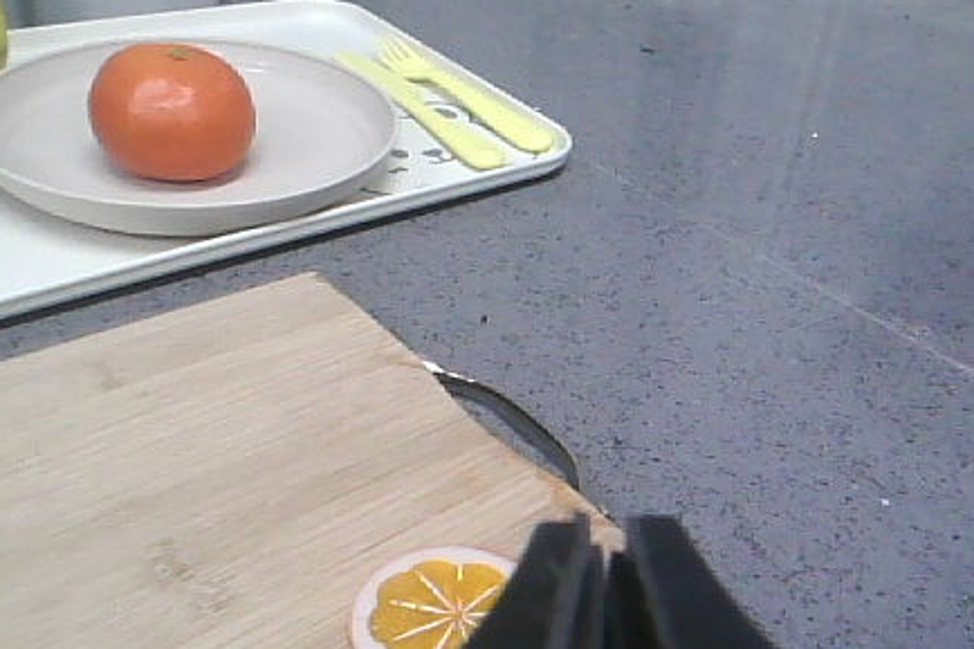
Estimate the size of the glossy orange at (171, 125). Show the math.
Real size ≈ 6.3 cm
Endpoints: (171, 43), (171, 180)
Apparent size = 180 - 43 = 137 px
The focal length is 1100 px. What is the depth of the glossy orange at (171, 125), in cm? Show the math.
Depth = focal length · real size / apparent size = 1100 · 6.3 / 137 = 50.6 cm
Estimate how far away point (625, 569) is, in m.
0.11
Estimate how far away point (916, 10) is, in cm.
96.8
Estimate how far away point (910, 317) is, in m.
0.53
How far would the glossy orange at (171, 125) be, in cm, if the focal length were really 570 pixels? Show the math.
Depth = focal length · real size / apparent size = 570 · 6.3 / 137 = 26.2 cm
